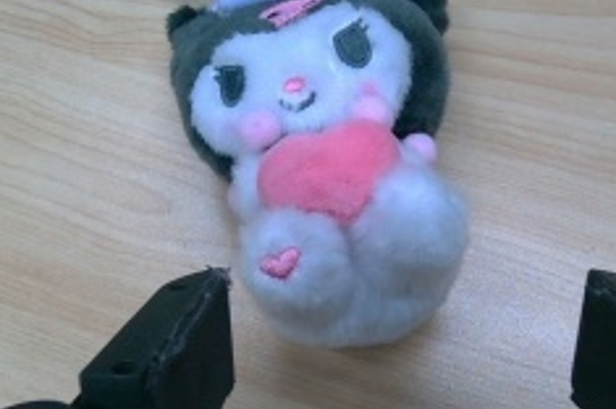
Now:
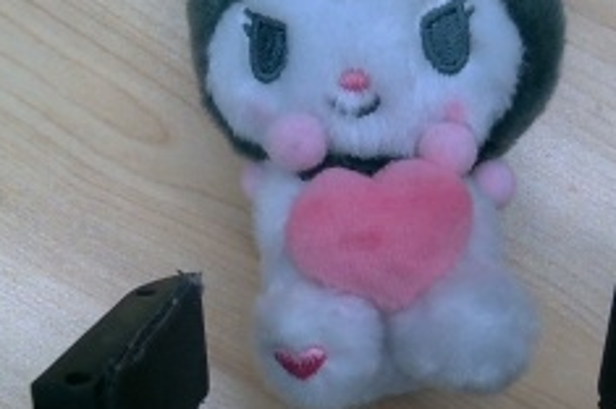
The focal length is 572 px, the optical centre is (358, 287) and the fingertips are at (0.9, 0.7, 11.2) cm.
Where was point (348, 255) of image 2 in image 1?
[305, 174]
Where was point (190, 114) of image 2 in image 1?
[186, 189]
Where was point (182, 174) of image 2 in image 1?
[183, 231]
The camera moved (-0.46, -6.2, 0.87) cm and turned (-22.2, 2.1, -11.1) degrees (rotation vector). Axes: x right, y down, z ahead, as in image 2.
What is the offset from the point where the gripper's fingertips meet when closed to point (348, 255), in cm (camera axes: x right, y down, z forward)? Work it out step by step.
In image 1: (305, 174)
Lens distortion: small
Without the rotation = (305, 174) rotated by (22.2, -2.1, 11.1) degrees = (323, -102)
Shift in y = -102 - 255 = -357 px
Pixels from centre = -102 - 287 = -389 px
Depth = (focal length × move down - pixels from centre × move ahead) / shift = (572 × (-6.2) - (-389) × 0.87) / (-357) = (-3546.4 - (-338.43)) / (-357) = -3207.97 / (-357) = 9.0 cm
Right of the camera = (x - centre x) × depth / focal length = (348 - 358) × 9.0 / 572 = -0.2 cm
Down from the camera = (y - centre y) × depth / focal length = (255 - 287) × 9.0 / 572 = -0.5 cm
Offset = (right, down, depth) - fingertips = (-0.2, -0.5, 9.0) - (0.9, 0.7, 11.2) = (-1.1, -1.2, -2.2) cm
Would the fingertips close on that exact spot? maybe
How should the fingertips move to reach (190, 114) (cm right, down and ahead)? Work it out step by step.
In image 1: (186, 189)
Lens distortion: small
Without the rotation = (186, 189) rotated by (22.2, -2.1, 11.1) degrees = (181, -114)
Shift in y = -114 - 114 = -228 px
Pixels from centre = -114 - 287 = -401 px
Depth = (focal length × move down - pixels from centre × move ahead) / shift = (572 × (-6.2) - (-401) × 0.87) / (-228) = (-3546.4 - (-348.87)) / (-228) = -3197.53 / (-228) = 14.0 cm
Right of the camera = (x - centre x) × depth / focal length = (190 - 358) × 14.0 / 572 = -4.1 cm
Down from the camera = (y - centre y) × depth / focal length = (114 - 287) × 14.0 / 572 = -4.2 cm
Offset = (right, down, depth) - fingertips = (-4.1, -4.2, 14.0) - (0.9, 0.7, 11.2) = (-5.0, -4.9, 2.8) cm
Would the fingertips close on that exact spot? no
